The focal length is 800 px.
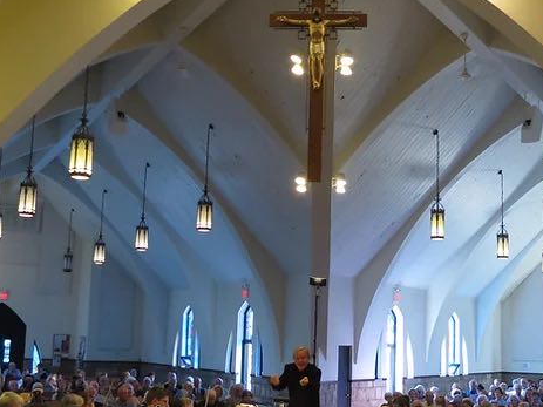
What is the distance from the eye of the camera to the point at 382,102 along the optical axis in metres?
12.8

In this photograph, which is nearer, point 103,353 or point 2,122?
point 2,122

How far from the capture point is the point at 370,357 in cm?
1686

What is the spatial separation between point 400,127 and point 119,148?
7.21 meters

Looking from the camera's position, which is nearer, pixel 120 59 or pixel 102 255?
pixel 120 59

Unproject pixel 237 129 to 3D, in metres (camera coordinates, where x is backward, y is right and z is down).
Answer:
(-13.72, -0.57, -1.25)

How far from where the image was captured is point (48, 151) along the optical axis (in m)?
18.8

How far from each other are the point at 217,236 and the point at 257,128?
16.8ft

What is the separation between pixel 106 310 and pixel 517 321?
13117mm

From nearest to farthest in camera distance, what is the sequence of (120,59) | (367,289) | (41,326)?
(120,59) < (367,289) < (41,326)

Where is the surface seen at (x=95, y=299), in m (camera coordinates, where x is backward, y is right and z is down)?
(-25.17, -5.47, 3.01)

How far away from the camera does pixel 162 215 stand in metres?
20.0

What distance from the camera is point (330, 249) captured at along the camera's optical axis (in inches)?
569

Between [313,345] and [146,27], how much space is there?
6557 mm

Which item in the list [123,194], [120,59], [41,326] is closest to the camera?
[120,59]

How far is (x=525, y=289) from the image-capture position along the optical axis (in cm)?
2516

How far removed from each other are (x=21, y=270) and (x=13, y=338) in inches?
81.5

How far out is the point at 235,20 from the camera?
11.9 m

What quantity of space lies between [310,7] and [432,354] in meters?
16.9

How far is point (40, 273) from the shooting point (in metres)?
24.8

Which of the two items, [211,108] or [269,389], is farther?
[269,389]

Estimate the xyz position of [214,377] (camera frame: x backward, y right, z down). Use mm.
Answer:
(-21063, -1507, 4576)

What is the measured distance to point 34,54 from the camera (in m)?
6.81
